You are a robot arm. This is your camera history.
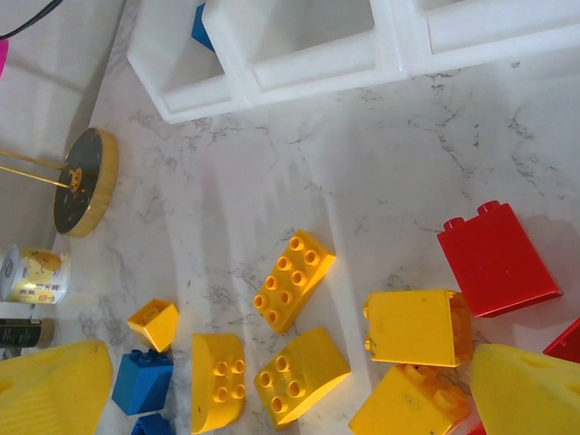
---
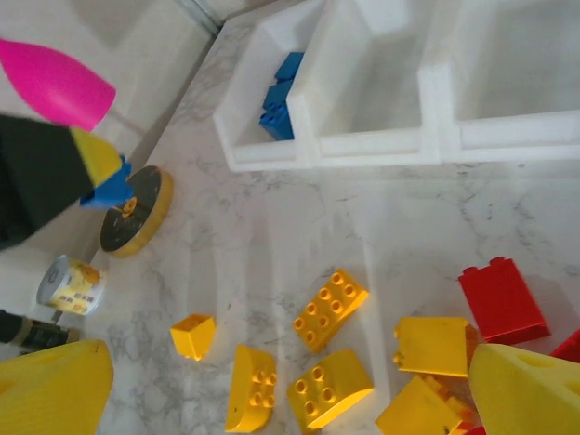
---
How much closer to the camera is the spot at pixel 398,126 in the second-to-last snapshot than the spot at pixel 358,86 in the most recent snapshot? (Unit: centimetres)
15.5
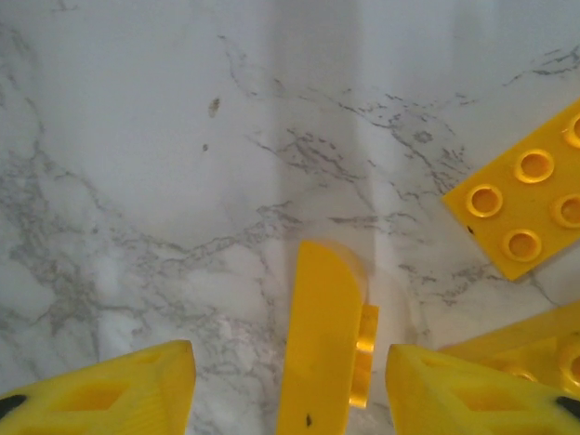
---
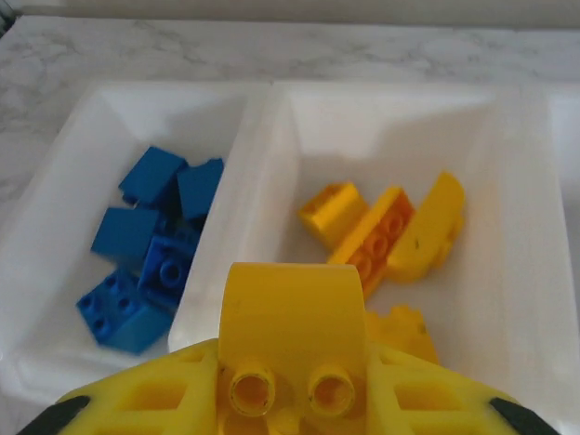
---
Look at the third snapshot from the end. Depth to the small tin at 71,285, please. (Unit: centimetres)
50.0
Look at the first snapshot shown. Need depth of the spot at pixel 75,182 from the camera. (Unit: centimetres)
49.3
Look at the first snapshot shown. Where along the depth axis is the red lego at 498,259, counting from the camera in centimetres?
14.7
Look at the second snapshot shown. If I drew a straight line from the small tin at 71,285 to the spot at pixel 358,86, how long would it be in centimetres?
45.4
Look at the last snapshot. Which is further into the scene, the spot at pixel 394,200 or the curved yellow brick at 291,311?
spot at pixel 394,200
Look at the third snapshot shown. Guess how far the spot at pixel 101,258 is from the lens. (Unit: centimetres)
15.6
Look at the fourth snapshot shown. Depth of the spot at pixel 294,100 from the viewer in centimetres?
19.5
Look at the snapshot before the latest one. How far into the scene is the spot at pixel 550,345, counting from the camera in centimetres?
9.5
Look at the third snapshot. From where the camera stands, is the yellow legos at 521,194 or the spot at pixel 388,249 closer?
yellow legos at 521,194
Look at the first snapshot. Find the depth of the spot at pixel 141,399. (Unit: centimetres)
29.0
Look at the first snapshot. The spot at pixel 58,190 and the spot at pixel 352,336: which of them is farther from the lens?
spot at pixel 58,190
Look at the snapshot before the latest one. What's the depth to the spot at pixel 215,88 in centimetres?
14.3
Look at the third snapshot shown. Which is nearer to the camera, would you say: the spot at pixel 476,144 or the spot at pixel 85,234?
spot at pixel 476,144
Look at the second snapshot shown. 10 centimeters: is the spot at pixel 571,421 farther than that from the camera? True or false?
false
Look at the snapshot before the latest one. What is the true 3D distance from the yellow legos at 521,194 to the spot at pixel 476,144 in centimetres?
2.3
